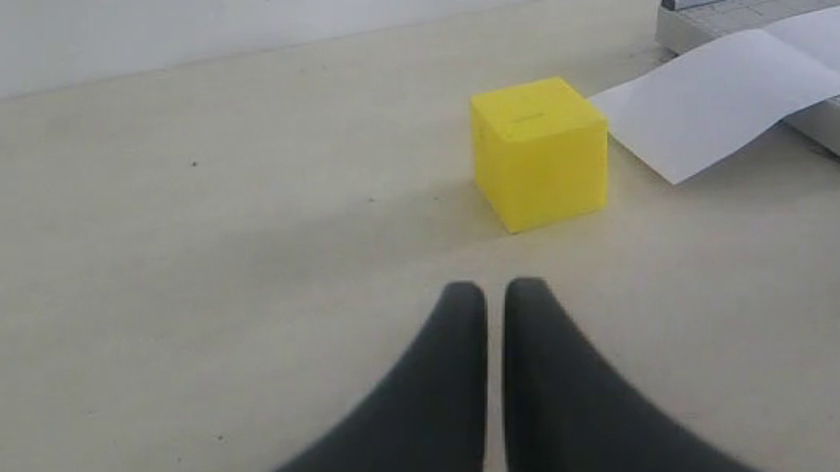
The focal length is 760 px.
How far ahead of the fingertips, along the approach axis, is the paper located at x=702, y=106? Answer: 358 millimetres from the fingertips.
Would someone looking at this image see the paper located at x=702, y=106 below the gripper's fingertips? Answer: No.
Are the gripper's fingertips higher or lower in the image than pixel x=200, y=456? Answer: In the image, the gripper's fingertips appear higher than pixel x=200, y=456.
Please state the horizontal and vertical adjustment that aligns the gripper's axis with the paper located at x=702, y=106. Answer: It's 143 millimetres right and 67 millimetres down.
